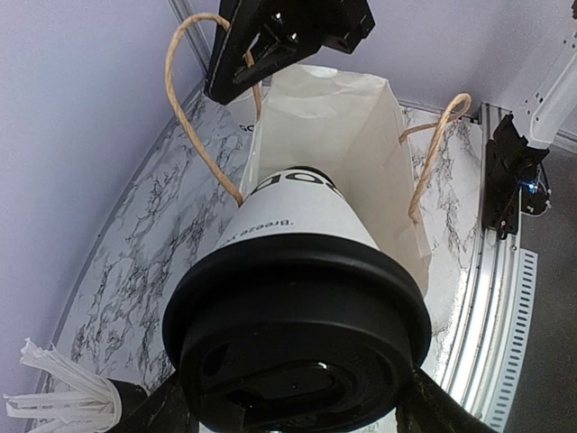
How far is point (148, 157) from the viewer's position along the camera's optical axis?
0.67 m

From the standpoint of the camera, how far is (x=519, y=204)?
0.45 meters

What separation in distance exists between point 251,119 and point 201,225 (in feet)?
0.76

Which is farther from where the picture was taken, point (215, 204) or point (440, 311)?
point (215, 204)

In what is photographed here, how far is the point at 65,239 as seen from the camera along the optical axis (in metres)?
0.53

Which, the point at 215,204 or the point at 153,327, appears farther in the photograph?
the point at 215,204

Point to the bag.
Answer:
(315, 126)

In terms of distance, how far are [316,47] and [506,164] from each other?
1.189 ft

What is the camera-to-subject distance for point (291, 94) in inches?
8.99

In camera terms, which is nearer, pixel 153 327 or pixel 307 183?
pixel 307 183

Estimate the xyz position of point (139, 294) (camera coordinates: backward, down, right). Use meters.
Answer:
(-0.510, 0.135, -0.290)

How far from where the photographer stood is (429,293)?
41.9 cm

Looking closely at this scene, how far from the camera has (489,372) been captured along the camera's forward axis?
0.35 metres

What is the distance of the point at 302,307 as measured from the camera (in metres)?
0.06

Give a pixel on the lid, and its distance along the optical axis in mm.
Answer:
(297, 325), 62 mm

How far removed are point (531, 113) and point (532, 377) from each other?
0.39 meters

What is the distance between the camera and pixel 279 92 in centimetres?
22.6

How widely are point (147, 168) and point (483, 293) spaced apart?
0.72 meters

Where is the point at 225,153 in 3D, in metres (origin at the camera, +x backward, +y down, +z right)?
(-0.615, -0.143, -0.143)
